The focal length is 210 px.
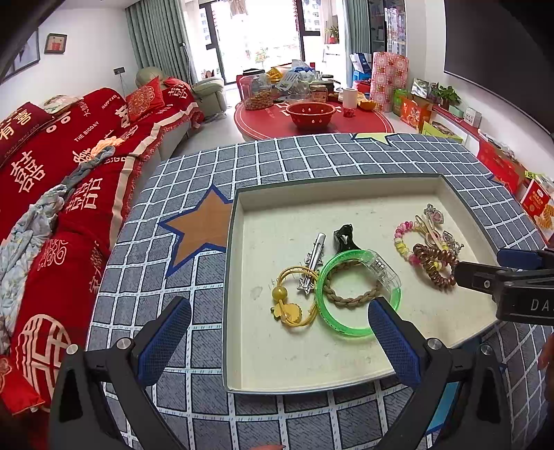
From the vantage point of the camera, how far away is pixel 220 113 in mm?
2111

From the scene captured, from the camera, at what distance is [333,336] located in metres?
0.159

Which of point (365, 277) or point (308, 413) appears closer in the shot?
point (308, 413)

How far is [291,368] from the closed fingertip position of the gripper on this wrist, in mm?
72

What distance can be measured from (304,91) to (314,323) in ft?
3.710

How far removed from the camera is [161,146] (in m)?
1.179

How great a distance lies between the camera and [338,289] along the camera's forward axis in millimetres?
184

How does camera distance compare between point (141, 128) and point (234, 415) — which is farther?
point (141, 128)

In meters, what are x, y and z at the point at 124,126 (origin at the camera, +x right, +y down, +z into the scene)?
(-1.385, -0.993, 1.347)

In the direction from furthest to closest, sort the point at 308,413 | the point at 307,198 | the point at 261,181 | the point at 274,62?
the point at 274,62
the point at 261,181
the point at 307,198
the point at 308,413

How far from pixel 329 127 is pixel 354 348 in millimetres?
750

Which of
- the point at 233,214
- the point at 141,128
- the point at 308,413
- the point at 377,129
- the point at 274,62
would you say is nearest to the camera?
the point at 308,413

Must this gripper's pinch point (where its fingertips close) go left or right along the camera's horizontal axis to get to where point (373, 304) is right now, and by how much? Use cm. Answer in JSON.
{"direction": "right", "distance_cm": 5.0}

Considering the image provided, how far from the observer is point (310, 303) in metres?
0.180

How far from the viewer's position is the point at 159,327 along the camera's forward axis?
0.075m

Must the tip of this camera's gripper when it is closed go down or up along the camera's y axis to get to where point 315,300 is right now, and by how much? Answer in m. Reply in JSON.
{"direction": "down", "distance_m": 0.019}

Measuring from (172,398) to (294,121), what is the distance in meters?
0.791

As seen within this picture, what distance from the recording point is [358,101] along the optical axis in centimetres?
83.5

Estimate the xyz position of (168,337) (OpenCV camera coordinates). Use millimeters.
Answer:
(-49, 44, 78)

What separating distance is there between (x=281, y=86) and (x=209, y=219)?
1117mm

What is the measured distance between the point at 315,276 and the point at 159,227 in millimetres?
228

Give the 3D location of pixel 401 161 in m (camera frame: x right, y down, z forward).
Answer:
(0.218, -0.136, 0.320)

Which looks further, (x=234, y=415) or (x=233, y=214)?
(x=233, y=214)

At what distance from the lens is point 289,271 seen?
0.192m

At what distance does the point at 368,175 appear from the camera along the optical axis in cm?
24.1

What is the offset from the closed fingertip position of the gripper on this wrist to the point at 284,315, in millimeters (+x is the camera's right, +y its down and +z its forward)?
(4, 29, 36)

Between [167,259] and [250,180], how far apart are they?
0.544 ft
